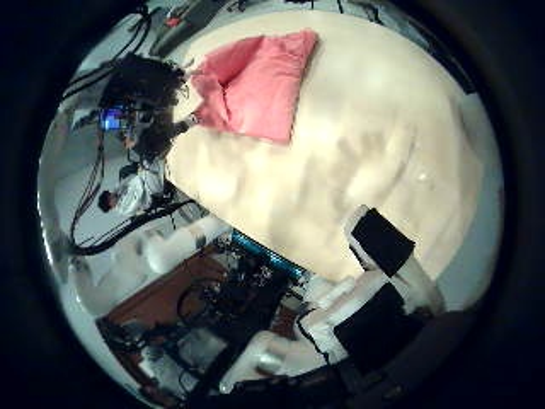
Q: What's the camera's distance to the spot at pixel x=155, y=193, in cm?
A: around 111.3 centimetres
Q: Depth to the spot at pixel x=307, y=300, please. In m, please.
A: around 0.286 metres
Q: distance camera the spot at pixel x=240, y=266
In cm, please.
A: around 69.0 centimetres
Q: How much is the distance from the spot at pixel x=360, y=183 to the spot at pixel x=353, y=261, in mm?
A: around 199 millimetres
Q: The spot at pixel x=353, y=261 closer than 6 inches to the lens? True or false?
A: false
